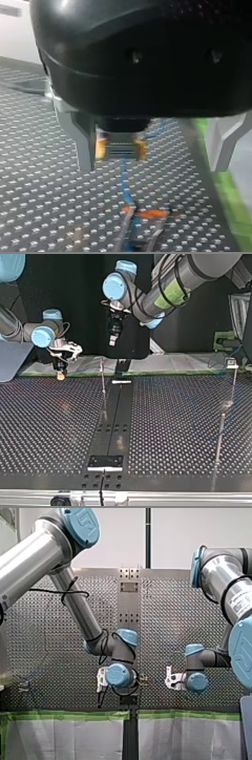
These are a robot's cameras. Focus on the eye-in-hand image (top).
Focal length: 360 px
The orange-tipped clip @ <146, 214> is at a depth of 494 mm.
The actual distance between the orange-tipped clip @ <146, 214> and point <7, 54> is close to 559 mm.
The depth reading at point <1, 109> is 640 mm.
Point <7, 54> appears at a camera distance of 863 mm.
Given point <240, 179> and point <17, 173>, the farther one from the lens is point <240, 179>.
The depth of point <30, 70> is 809 mm.
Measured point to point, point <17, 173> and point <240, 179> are 381 mm apart.
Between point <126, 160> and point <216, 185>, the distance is 157 mm.
